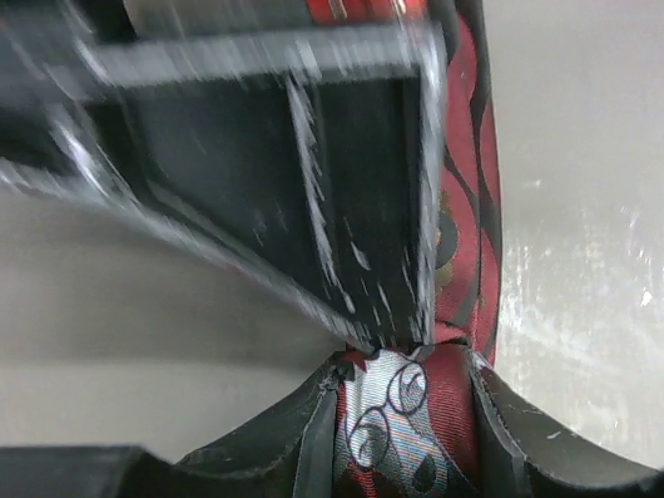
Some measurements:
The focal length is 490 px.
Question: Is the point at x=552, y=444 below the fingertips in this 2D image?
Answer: yes

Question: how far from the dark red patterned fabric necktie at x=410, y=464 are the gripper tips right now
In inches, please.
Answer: 1.9

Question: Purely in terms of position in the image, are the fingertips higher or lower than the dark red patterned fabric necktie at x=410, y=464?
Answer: higher

